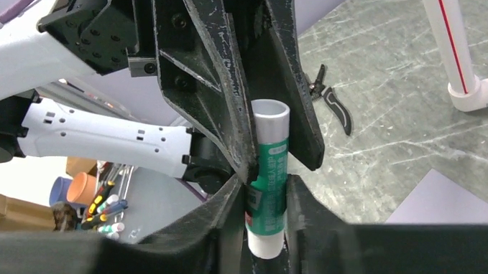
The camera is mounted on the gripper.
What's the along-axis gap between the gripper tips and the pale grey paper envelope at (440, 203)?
4.0 in ahead.
